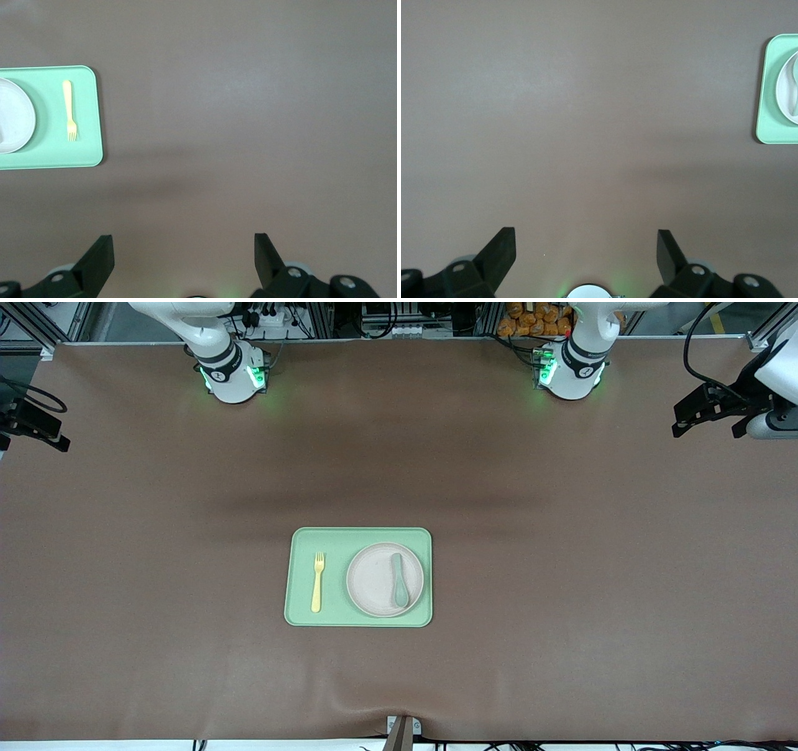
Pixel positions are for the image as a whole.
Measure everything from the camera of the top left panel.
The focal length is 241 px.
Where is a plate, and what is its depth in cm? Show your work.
Position in the image: (15, 124)
Edge pixels: (17, 86), (17, 149)
Size in pixels = 149 - 86 = 63 px
Actual size: about 17.0 cm
Distance = focal length * actual size / size in pixels = 241 * 17.0 / 63 = 65.0 cm
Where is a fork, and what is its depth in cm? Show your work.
Position in the image: (69, 110)
Edge pixels: (67, 80), (73, 140)
Size in pixels = sqrt((73 - 67)^2 + (140 - 80)^2) = 60 px
Actual size: about 15.9 cm
Distance = focal length * actual size / size in pixels = 241 * 15.9 / 60 = 63.9 cm
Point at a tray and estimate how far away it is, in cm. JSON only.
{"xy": [87, 124], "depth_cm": 64.1}
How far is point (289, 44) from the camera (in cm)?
60.6
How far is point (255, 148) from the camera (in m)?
0.650
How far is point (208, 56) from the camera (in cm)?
61.3
